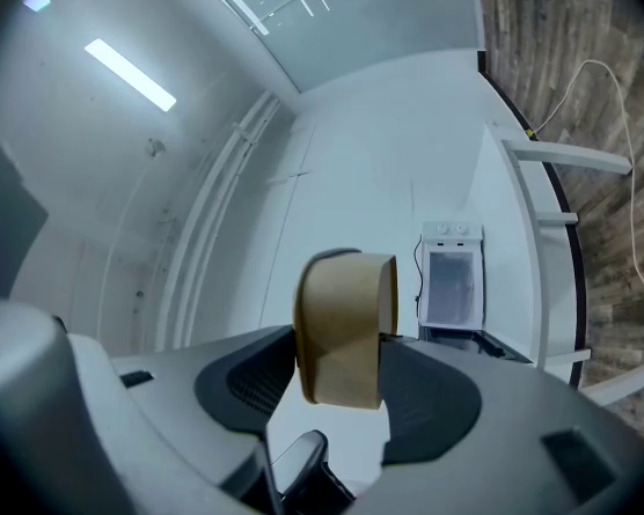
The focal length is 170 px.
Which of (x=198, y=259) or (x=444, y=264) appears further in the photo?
(x=198, y=259)

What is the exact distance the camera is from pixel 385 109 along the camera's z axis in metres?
1.485

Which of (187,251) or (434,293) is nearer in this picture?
(434,293)

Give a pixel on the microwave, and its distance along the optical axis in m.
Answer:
(452, 287), 0.633 m

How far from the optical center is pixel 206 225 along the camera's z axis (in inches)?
64.18

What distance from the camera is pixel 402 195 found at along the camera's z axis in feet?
3.786

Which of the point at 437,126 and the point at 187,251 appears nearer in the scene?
the point at 437,126

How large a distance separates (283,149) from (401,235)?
215.1 centimetres

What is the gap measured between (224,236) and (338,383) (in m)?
2.662

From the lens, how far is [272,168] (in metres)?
2.231

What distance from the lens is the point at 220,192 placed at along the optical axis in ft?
5.646

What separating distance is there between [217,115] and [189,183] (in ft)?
4.585

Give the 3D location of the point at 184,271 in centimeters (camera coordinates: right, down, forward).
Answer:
(-134.4, 15.5, 149.6)

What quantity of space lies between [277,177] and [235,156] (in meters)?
0.580

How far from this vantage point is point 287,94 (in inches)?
82.58

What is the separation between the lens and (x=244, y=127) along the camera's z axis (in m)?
1.813

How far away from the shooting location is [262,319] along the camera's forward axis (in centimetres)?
153.5

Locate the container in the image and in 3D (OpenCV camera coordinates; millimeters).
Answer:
(344, 326), at (13, 42, 102)

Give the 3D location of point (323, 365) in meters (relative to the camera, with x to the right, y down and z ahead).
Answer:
(0.000, 0.070, 0.106)
